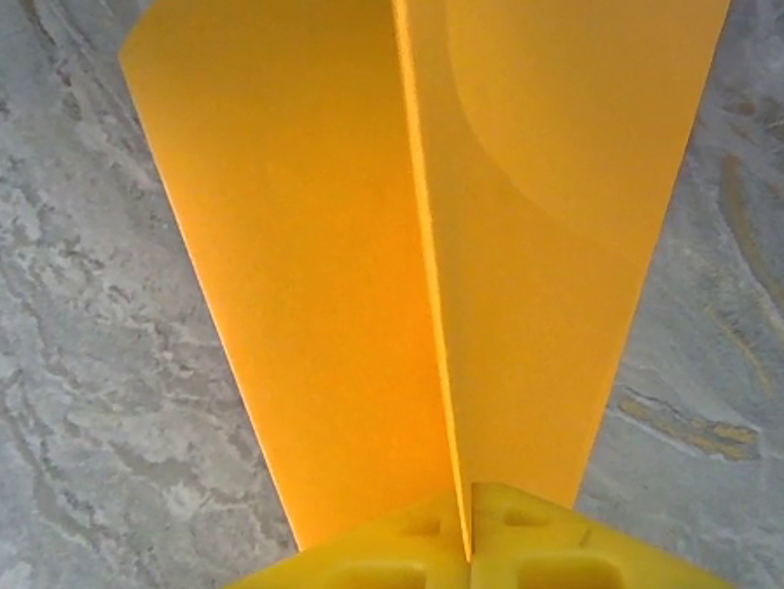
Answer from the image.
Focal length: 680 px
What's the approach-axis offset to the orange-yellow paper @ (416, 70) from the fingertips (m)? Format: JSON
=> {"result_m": 0.057}
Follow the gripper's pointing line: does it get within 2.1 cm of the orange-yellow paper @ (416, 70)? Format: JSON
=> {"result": false}
